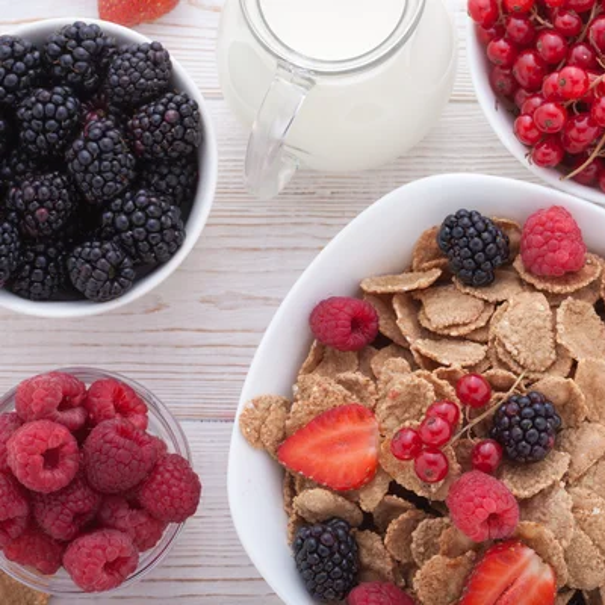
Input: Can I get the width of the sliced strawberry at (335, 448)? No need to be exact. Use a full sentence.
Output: The real-world width of the sliced strawberry at (335, 448) is close to 1 inch.
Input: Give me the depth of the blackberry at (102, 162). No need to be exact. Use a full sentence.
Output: The camera sees the blackberry at (102, 162) at a depth of 21 inches.
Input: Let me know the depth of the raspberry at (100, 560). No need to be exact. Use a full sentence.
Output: Measured from the camera, the raspberry at (100, 560) is 21 inches away.
